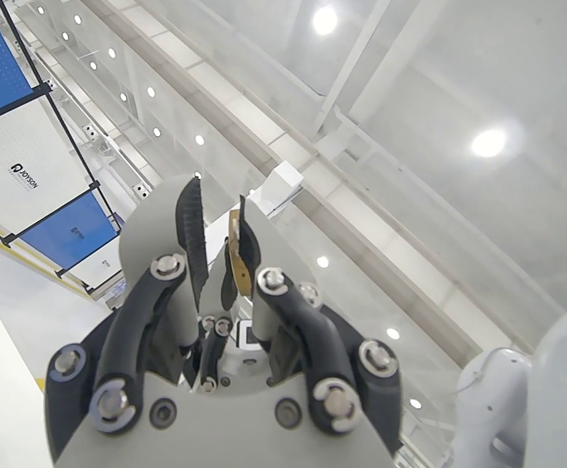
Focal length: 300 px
<question>dist the spot at pixel (x=284, y=311) to the spot at pixel (x=497, y=462)? [millimeters]</question>
<answer>That's roughly 517 mm.</answer>
<question>How far is the spot at pixel (x=284, y=311) from where the picture was taken? [millimeters]</question>
<answer>It's 91 mm away.</answer>
<question>depth from camera for the spot at pixel (x=510, y=419)
[millimeters]</question>
<answer>It's 433 mm away.</answer>
<question>Please compute the straight-line distance between the spot at pixel (x=212, y=305) and the spot at pixel (x=275, y=293). [millimeters]</question>
<answer>About 58 mm.</answer>
<question>Work out how far the spot at pixel (x=275, y=293) is from the camera's viewpoint. [millimeters]</question>
<answer>Roughly 95 mm from the viewpoint.</answer>
<question>how far is the spot at pixel (x=211, y=320) from the spot at pixel (x=510, y=419) in real life
[millimeters]</question>
<answer>Just about 493 mm.</answer>
